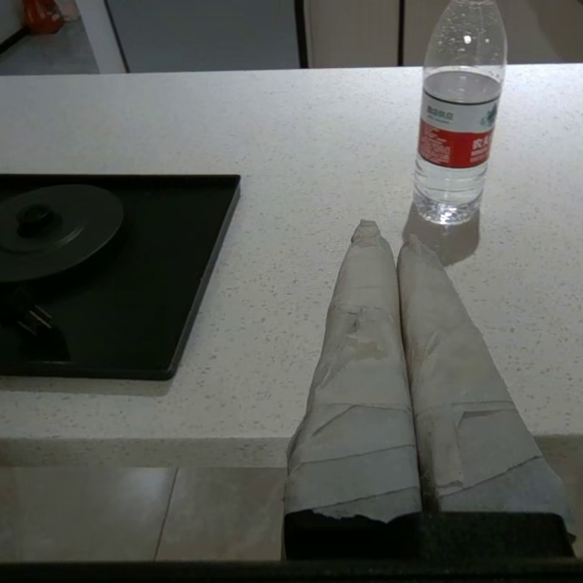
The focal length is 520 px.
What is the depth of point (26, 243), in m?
0.43
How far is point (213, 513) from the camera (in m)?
1.03
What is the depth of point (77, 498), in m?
1.05
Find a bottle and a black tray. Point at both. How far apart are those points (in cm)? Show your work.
Bottle: at (464, 67), depth ~ 38.1 cm
Black tray: at (122, 312), depth ~ 39.1 cm
Offset in the image plane ~ 31.4 cm
Depth offset = 39.1 - 38.1 = 1.0 cm
Total distance = sqrt(offset in the image plane**2 + depth offset**2) = sqrt(31.4**2 + 1.0**2) = 31.4 cm
